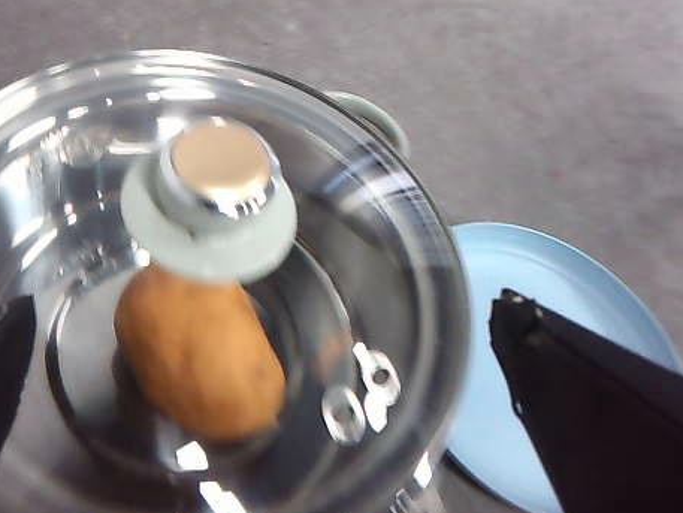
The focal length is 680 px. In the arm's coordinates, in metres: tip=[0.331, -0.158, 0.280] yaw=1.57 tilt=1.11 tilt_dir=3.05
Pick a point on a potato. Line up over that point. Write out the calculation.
Potato: at (198, 349)
Spot straight below the gripper: below the image
Error right in the image: about -0.002 m
Error up in the image: about 0.080 m
Image right, in the arm's axes = (cos(yaw), sin(yaw)) = (cos(1.57), sin(1.57)) = (0.001, 1.000)
Image up, in the arm's axes = (-sin(yaw), cos(yaw)) = (-1.000, 0.001)
Move = error right * image right + error up * image up = -0.002 * (0.001, 1.000) + 0.080 * (-1.000, 0.001) = (-0.080, -0.002) m
New position = tip + move = (0.331, -0.158) + (-0.080, -0.002) = (0.251, -0.160) m
Distance to move = sqrt((-0.080)^2 + (-0.002)^2) = 0.080 m
Lined up before moving (within 0.02 m)? 0.080 >= 0.02, so no
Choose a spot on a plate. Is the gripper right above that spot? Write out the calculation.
Plate: at (522, 259)
Spot straight below the gripper: below the image
Error right in the image: about 0.239 m
Error up in the image: about 0.226 m
Image right, in the arm's axes = (cos(yaw), sin(yaw)) = (cos(1.57), sin(1.57)) = (0.001, 1.000)
Image up, in the arm's axes = (-sin(yaw), cos(yaw)) = (-1.000, 0.001)
Move = error right * image right + error up * image up = 0.239 * (0.001, 1.000) + 0.226 * (-1.000, 0.001) = (-0.226, 0.239) m
New position = tip + move = (0.331, -0.158) + (-0.226, 0.239) = (0.105, 0.081) m
Distance to move = sqrt((-0.226)^2 + 0.239^2) = 0.329 m
Lined up (within 0.02 m)? 0.329 >= 0.02, so no
